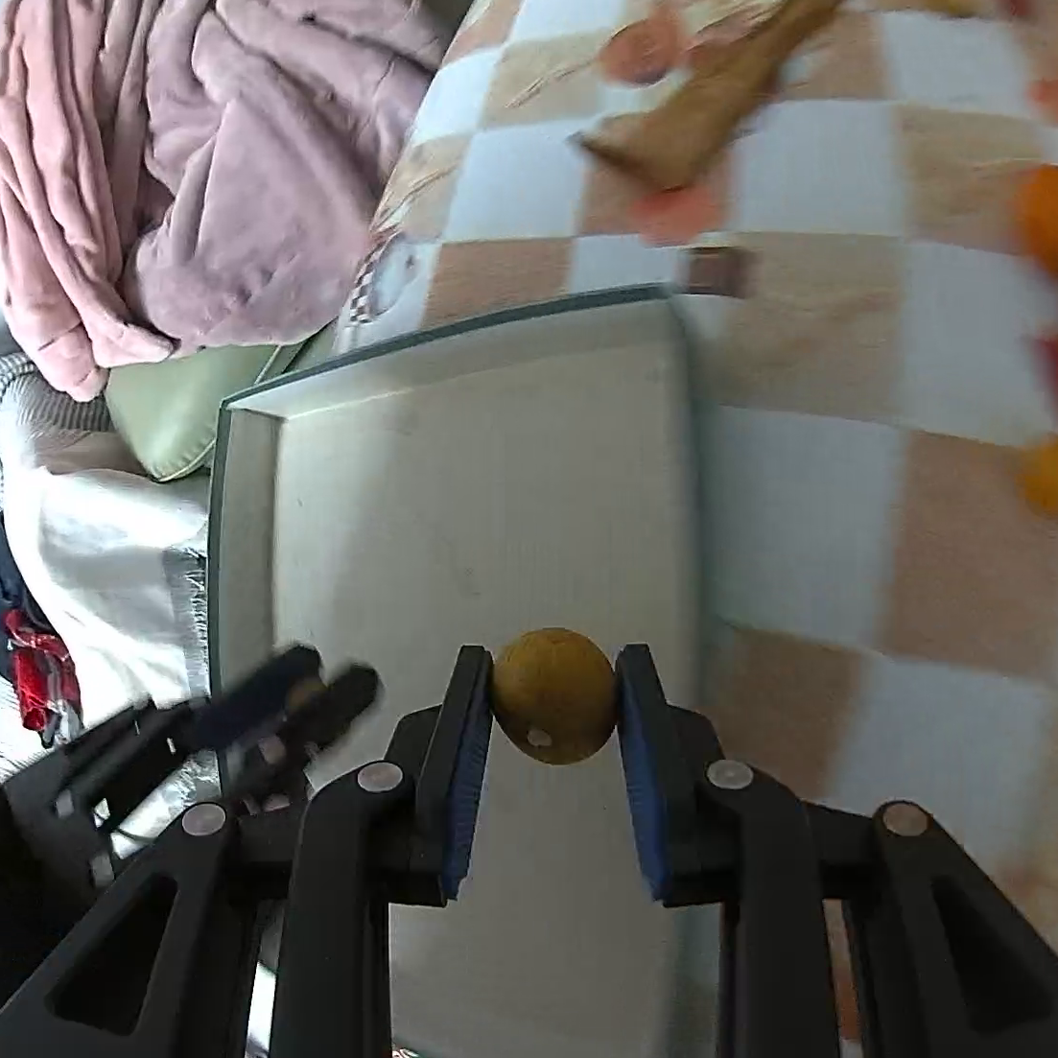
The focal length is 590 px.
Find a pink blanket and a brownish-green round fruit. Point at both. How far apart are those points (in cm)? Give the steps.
Pink blanket: pixel (199, 88), depth: about 39.4 cm
Brownish-green round fruit: pixel (556, 699), depth: about 10.4 cm
Offset across the image: about 58.1 cm
Depth offset = 39.4 - 10.4 = 29.0 cm
Total distance = sqrt(offset across the image^2 + depth offset^2) = sqrt(58.1^2 + 29.0^2) = 64.9 cm
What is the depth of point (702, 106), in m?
0.183
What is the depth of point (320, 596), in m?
0.243
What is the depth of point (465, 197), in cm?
23.6
